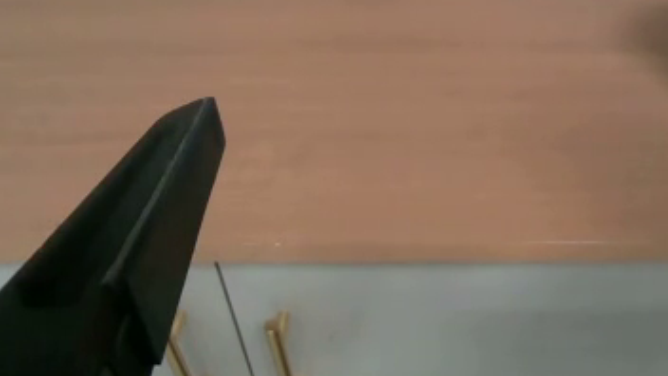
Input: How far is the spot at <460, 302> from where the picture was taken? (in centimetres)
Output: 41.8
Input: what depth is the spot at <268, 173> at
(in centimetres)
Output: 46.0
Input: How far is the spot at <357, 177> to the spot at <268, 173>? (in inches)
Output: 2.6
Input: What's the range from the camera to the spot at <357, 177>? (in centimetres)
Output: 44.7
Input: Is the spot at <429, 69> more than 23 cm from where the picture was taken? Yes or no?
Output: yes
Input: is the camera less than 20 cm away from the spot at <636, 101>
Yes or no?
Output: no
